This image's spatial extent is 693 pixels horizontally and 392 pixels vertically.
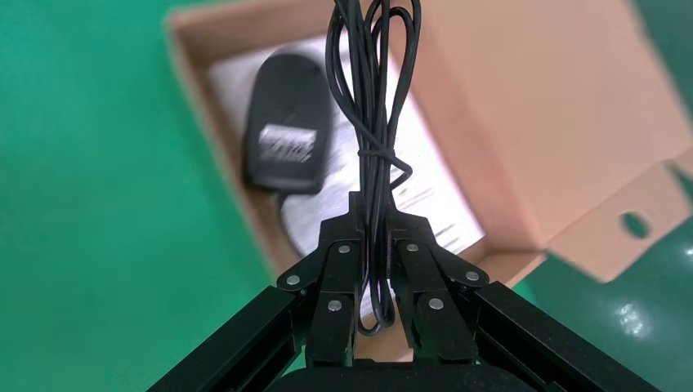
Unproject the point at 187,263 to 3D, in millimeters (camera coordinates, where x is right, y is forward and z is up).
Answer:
(-105, 231, -41)

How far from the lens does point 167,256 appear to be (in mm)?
228

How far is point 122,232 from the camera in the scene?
0.223m

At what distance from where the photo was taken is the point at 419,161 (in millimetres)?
286

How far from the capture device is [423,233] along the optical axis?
0.123 metres

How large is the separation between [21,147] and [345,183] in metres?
0.207

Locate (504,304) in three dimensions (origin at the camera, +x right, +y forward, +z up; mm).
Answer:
(40, 91, -27)

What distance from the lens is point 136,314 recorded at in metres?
0.213

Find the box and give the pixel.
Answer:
(523, 106)

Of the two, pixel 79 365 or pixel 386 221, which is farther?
pixel 79 365

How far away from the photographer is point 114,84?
0.246 m

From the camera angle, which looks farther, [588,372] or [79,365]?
[79,365]

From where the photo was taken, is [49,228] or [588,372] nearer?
[588,372]

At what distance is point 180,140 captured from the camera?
0.251m

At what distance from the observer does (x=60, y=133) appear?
0.227m

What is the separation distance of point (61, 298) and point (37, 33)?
0.583 feet

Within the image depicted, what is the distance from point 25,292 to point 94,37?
175mm

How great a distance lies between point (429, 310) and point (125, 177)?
22.5cm
